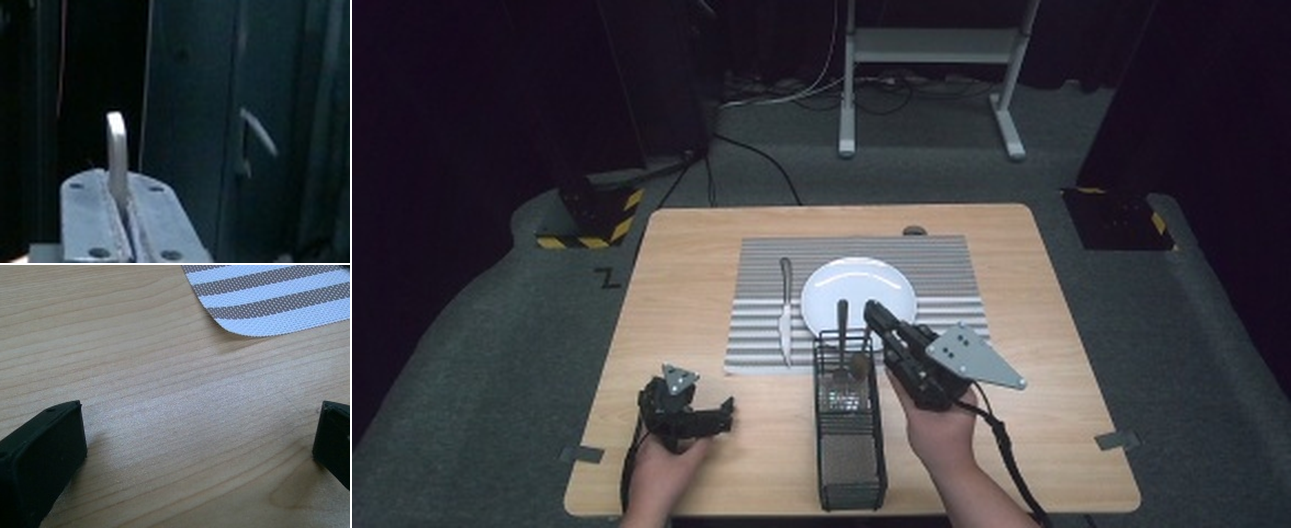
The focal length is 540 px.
<question>the surface at (346, 21) or the surface at (140, 16) nearer to camera</question>
<answer>Looks like the surface at (140, 16).</answer>
<question>Could you estimate how far the surface at (160, 102) is from the camera?</question>
<answer>Around 5.2 ft.</answer>
<question>What's the depth of the surface at (13, 249) in this frame?</question>
<answer>It's about 5.3 ft away.</answer>
<question>how far away is the surface at (93, 157) from the camera in this shot</question>
<answer>About 5.2 ft from the camera.</answer>
<question>Please estimate how far the surface at (73, 3) lies from the surface at (160, 102).</question>
<answer>They're about 1.2 ft apart.</answer>
<question>Check whether the distance from the camera to the surface at (73, 3) is below 10 ft.</question>
<answer>yes</answer>
<question>Report the depth value at the surface at (53, 28).</question>
<answer>About 5.0 ft.</answer>
